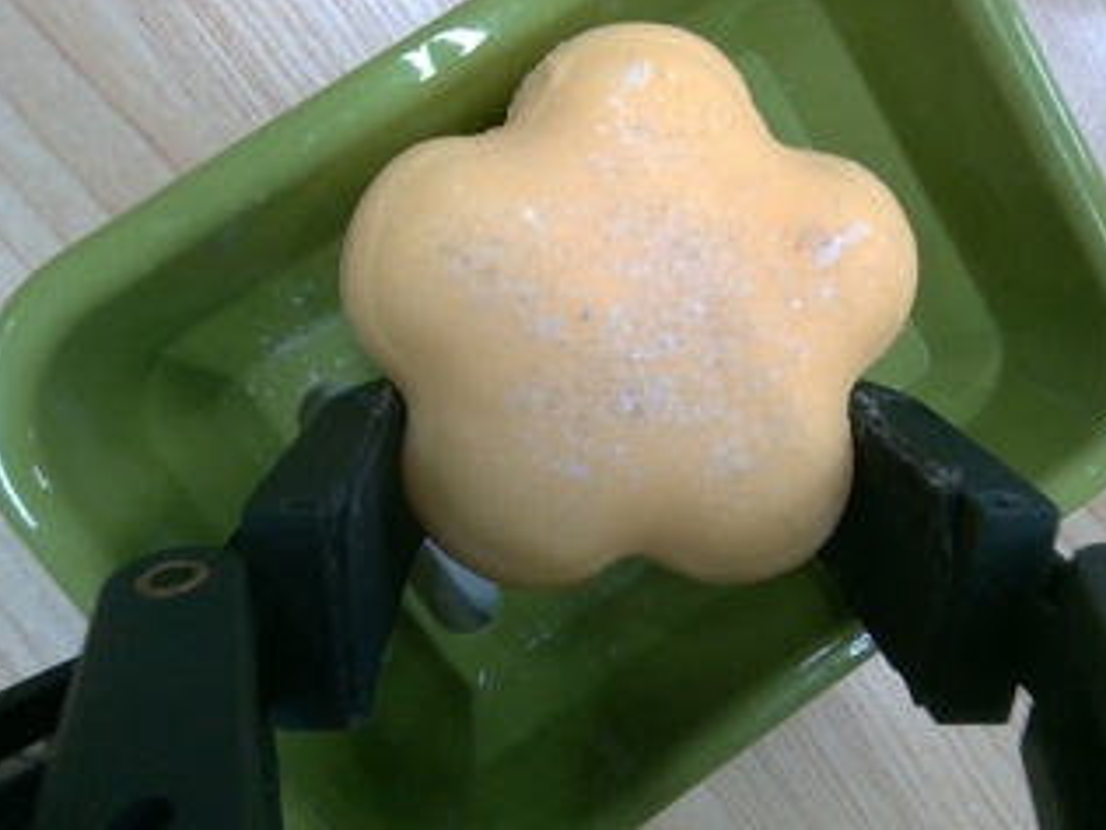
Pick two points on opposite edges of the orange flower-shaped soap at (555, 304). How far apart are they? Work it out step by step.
Real span ~ 5.7 cm
Endpoints: (348, 309), (911, 298)
Span in pixels = sqrt((911 - 348)**2 + (309 - 298)**2) = 563 px
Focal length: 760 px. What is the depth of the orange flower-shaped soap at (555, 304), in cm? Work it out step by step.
Distance = focal length * real span / span in pixels = 760 * 5.7 / 563 = 7.7 cm
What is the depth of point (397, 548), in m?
0.08
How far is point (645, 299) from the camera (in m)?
0.07
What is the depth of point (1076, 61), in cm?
13.2
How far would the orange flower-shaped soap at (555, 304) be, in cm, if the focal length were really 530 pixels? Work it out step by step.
Distance = focal length * real span / span in pixels = 530 * 5.7 / 563 = 5.4 cm
